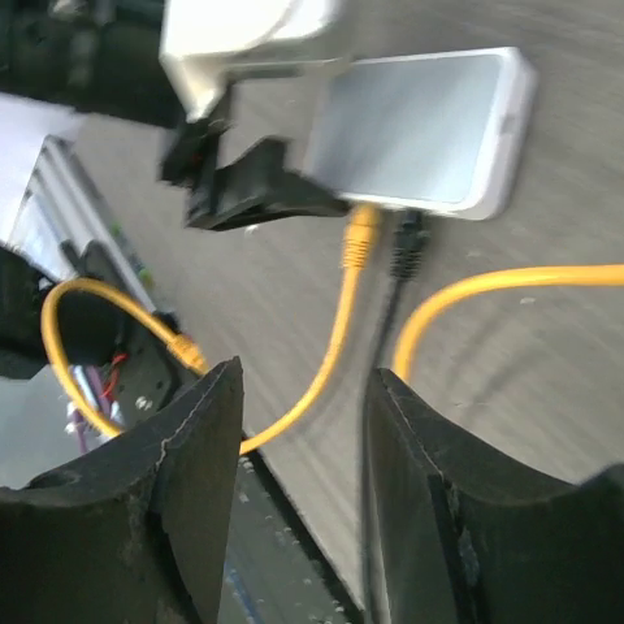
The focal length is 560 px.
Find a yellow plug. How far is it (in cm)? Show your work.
Pixel: (362, 230)
Edges: (354, 268), (367, 205)
Size in pixels = √((367 - 354)² + (268 - 205)²) = 64 px
True size ≈ 3.3 cm
Depth = focal length × true size / size in pixels = 560 × 3.3 / 64 = 28.9 cm
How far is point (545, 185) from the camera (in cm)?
24.3
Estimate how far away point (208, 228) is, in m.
0.267
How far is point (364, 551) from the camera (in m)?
0.287
